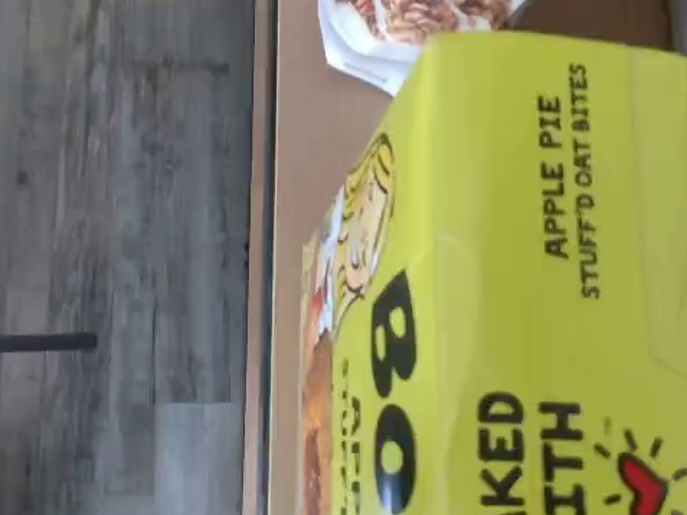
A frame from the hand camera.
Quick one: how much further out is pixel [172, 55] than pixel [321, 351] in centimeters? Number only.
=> 86.4
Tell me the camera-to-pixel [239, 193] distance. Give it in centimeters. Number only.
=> 105.3
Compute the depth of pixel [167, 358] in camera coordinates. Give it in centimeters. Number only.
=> 98.9
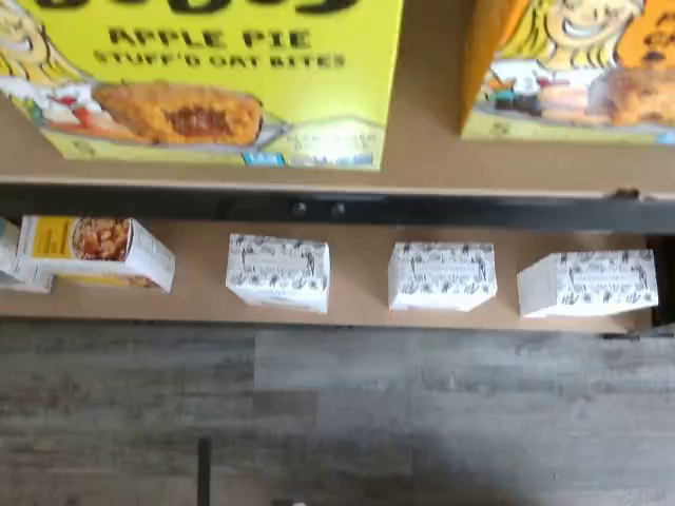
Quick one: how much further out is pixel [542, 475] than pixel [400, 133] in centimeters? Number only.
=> 65.1
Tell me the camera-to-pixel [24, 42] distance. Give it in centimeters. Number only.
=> 21.6
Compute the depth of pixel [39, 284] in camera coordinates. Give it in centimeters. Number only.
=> 91.9
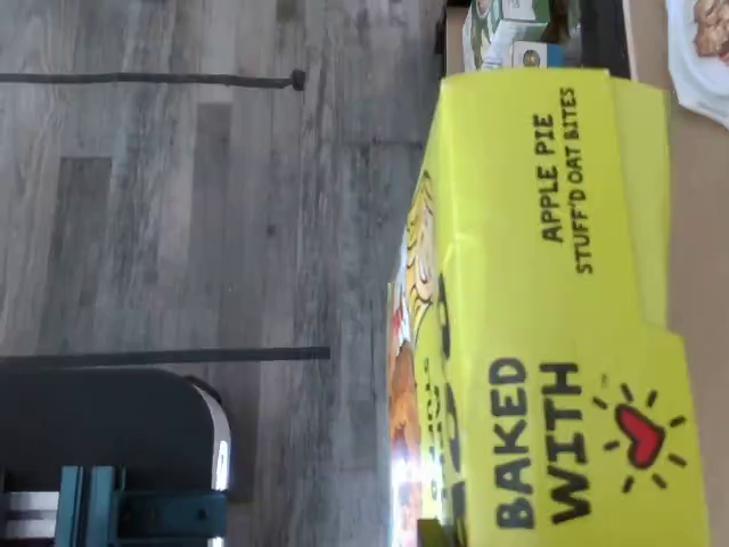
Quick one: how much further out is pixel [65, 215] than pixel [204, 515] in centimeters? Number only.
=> 45.9
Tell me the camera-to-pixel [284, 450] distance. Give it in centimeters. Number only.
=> 98.0
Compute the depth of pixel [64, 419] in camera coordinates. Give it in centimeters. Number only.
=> 65.8
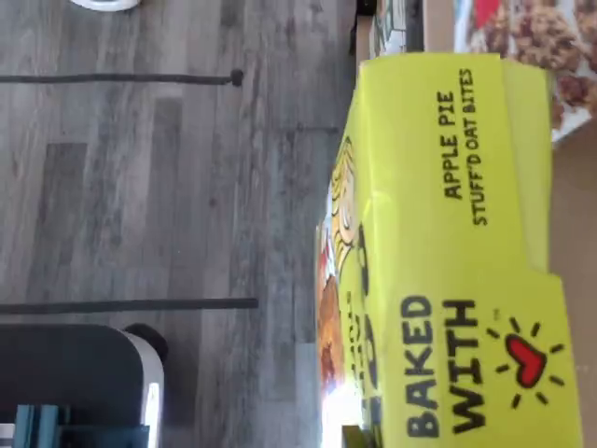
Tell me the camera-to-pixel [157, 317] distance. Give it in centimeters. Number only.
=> 102.4
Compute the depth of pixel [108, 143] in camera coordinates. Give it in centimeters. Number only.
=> 112.7
